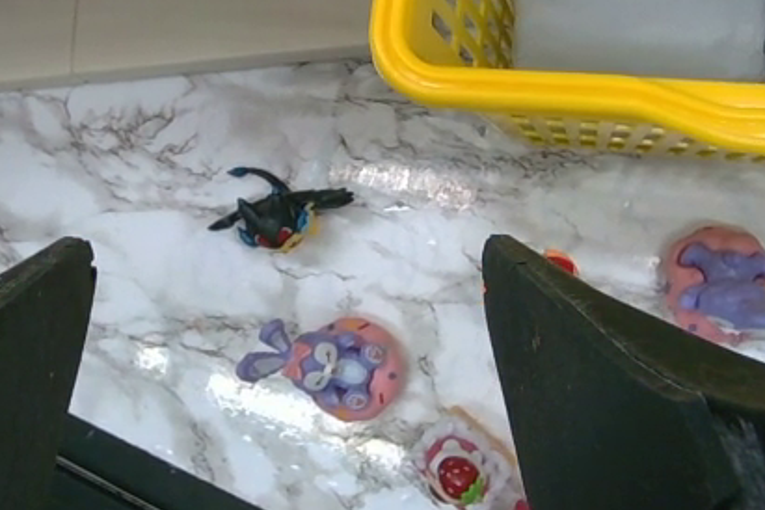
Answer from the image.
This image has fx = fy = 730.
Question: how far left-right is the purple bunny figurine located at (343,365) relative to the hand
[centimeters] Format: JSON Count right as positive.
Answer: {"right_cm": 2.5}

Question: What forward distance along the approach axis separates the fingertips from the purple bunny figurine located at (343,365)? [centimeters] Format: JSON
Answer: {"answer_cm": 10.6}

